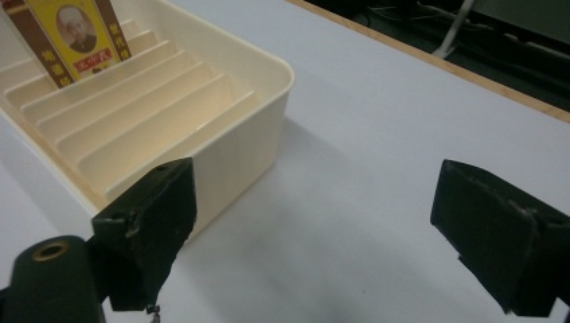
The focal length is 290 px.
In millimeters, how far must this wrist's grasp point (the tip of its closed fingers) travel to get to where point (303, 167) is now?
149

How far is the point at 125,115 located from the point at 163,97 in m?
0.031

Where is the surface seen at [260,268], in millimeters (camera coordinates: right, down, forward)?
(-17, 75, 205)

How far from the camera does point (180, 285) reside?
7.70 inches

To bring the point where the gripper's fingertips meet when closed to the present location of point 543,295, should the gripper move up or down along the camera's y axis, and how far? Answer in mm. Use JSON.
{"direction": "down", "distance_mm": 23}

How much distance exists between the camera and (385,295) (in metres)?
0.199

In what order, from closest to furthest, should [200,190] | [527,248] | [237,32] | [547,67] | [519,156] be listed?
[527,248] → [200,190] → [519,156] → [237,32] → [547,67]

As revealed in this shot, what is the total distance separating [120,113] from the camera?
203 mm

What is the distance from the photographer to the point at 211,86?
0.229 m

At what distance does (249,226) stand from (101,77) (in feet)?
0.534

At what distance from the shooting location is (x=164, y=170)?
0.085m

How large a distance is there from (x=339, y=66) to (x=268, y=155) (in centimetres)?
19.1

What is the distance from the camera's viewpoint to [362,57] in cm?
37.6

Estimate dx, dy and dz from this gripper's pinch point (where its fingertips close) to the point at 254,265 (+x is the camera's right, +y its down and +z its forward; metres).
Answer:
(-0.030, 0.067, 0.094)

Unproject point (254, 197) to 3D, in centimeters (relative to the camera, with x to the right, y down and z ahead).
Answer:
(-2.4, 2.9, 24.0)

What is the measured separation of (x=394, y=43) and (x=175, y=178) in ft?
1.451

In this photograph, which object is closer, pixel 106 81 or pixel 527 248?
pixel 527 248

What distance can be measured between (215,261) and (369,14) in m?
1.902

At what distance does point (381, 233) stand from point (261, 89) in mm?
144

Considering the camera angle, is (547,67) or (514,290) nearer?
(514,290)

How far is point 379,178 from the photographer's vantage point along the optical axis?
0.259m

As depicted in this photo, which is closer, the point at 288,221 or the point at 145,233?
the point at 145,233

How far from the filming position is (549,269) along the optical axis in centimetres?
6.2

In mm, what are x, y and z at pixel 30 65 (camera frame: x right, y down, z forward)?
(-201, -76, 229)

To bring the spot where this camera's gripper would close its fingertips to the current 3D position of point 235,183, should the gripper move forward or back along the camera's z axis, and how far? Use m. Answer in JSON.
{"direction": "forward", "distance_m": 0.099}

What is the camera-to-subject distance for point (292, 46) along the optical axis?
385mm

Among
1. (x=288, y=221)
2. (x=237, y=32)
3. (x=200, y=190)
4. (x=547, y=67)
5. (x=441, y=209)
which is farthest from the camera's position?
(x=547, y=67)
